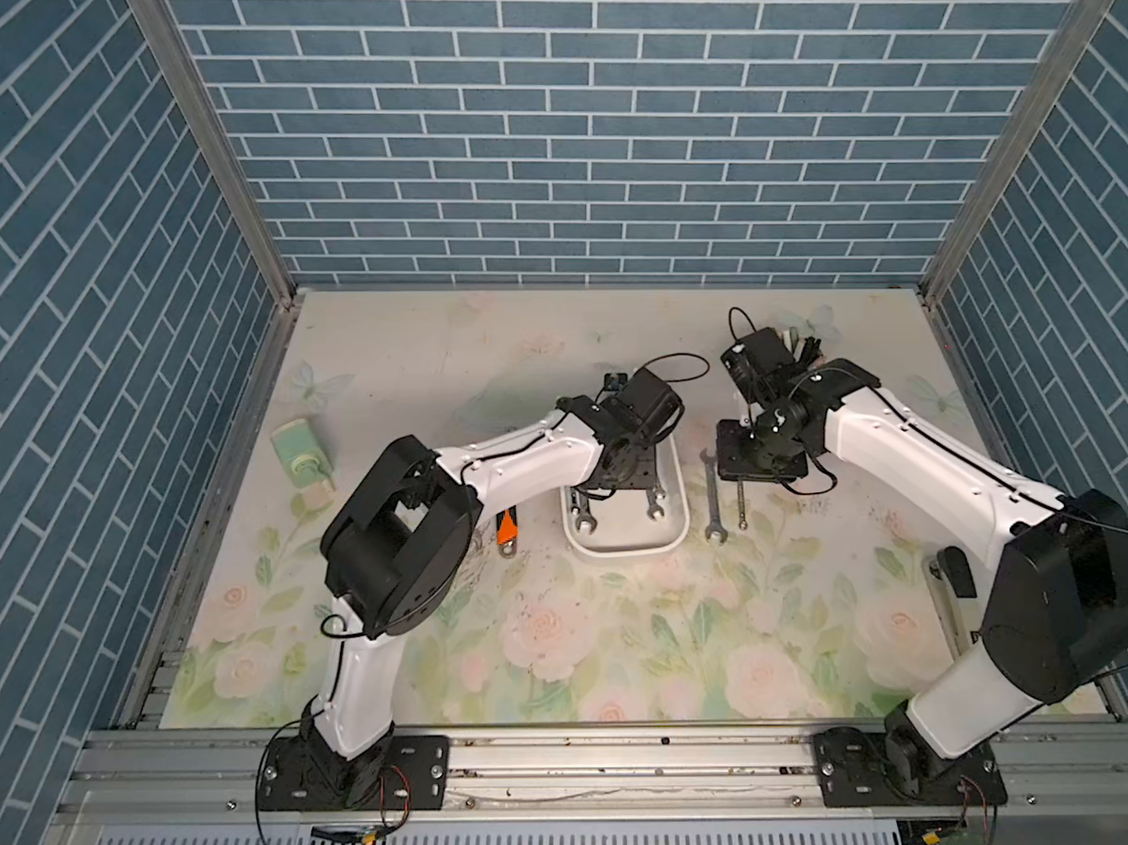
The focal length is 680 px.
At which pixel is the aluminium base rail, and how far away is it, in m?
(733, 777), 0.763 m
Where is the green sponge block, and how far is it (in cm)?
(301, 454), 93.5 cm
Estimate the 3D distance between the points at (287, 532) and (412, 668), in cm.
26.3
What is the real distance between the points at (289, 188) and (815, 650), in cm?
102.2
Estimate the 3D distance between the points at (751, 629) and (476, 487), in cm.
50.4
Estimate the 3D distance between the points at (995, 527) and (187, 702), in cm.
87.2
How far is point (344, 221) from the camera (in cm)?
115.8
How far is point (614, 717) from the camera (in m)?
0.789
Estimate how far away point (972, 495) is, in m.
0.500
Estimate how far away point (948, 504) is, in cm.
51.4
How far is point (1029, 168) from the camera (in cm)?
101.9
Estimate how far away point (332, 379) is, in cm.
110.1
